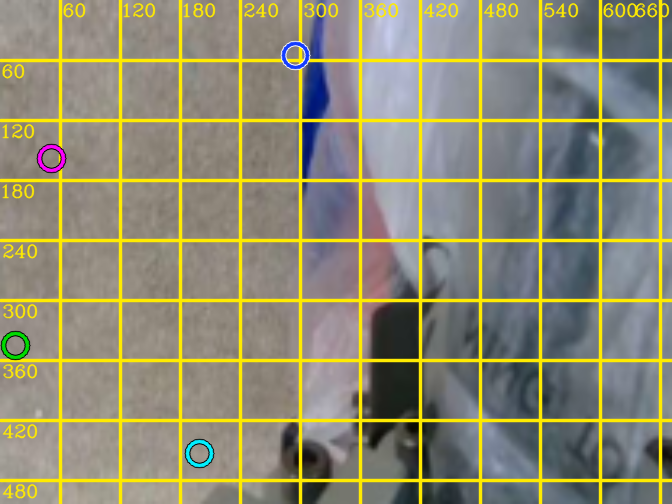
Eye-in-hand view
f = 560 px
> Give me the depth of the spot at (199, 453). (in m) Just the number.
0.403
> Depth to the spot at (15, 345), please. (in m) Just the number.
0.380
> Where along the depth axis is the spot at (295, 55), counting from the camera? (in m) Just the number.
0.403
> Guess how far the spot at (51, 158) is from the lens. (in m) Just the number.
0.379
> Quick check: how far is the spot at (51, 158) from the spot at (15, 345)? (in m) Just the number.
0.093
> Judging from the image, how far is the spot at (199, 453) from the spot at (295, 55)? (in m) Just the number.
0.220
